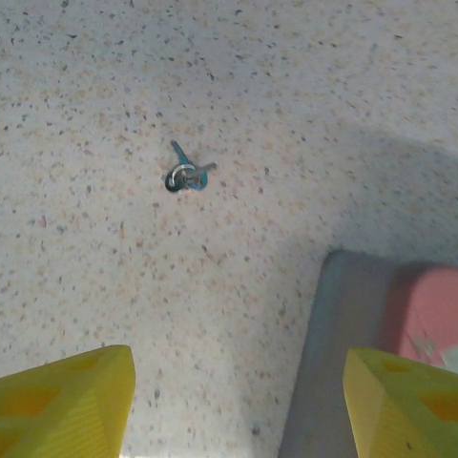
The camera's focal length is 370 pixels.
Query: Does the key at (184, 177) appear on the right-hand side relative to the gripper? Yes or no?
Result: no
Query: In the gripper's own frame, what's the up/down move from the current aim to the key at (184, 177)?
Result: up 0.5 centimeters
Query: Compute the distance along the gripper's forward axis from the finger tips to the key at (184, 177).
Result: about 12.6 centimeters
